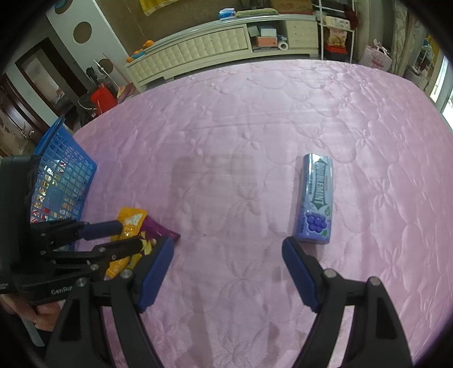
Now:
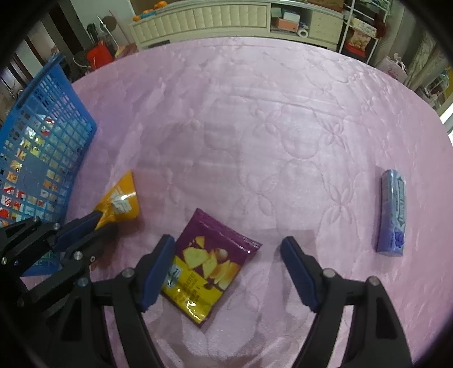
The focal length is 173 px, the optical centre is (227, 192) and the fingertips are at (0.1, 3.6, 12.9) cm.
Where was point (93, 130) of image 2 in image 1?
[94, 168]
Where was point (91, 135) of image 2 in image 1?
[93, 172]
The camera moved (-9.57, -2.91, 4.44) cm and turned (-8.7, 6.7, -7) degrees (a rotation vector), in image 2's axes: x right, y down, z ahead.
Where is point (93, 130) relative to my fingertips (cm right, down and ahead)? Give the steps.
In image 1: (94, 168)
Lens distortion: too large to triangulate
Estimated depth ≈ 17.0 cm
Right of the camera ≈ -18.2 cm
Down from the camera ≈ -8.4 cm
From the fingertips = (right, down, depth) - fingertips = (-18.2, -8.4, 17.0) - (0.1, 3.6, 12.9) = (-18.3, -12.0, 4.1) cm
Between the fingers? no
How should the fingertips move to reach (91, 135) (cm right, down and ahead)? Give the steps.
In image 1: (93, 172)
Lens distortion: too large to triangulate
Estimated depth ≈ 16.9 cm
Right of the camera ≈ -18.2 cm
Down from the camera ≈ -7.6 cm
From the fingertips = (right, down, depth) - fingertips = (-18.2, -7.6, 16.9) - (0.1, 3.6, 12.9) = (-18.3, -11.2, 4.0) cm
Between the fingers? no
